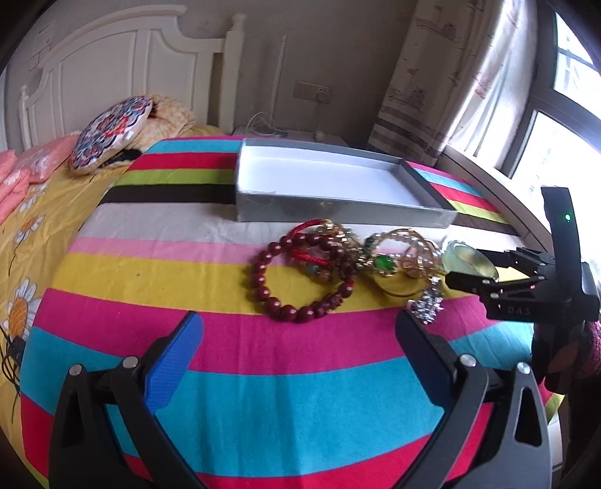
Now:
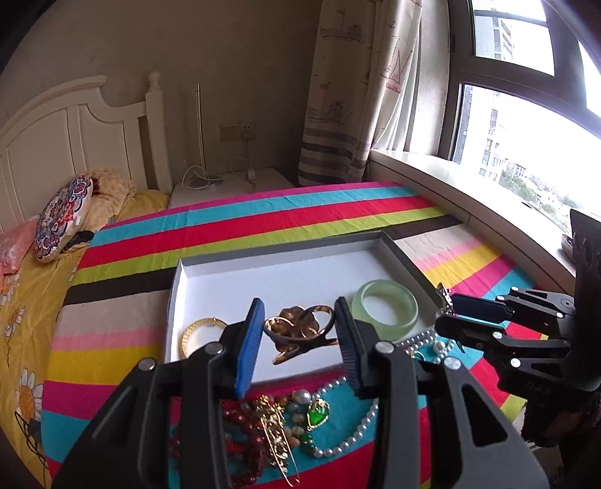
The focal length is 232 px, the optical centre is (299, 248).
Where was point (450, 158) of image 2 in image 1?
[510, 176]
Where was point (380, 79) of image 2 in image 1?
[471, 80]
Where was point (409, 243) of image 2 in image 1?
[481, 234]
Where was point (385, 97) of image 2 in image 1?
[472, 98]
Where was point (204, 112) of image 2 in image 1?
[284, 64]
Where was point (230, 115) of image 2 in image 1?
[309, 74]
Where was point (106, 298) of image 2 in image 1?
[164, 202]
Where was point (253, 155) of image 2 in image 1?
[322, 119]
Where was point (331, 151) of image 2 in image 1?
[405, 135]
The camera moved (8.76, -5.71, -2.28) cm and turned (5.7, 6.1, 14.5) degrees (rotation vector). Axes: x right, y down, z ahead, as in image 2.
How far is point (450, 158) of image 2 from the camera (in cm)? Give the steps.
Same point in image 1: (510, 176)
Lens distortion: too large to triangulate
Estimated depth ≈ 81.5 cm
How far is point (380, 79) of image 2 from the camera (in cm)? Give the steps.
Same point in image 1: (471, 80)
Lens distortion: too large to triangulate
Estimated depth ≈ 51.6 cm
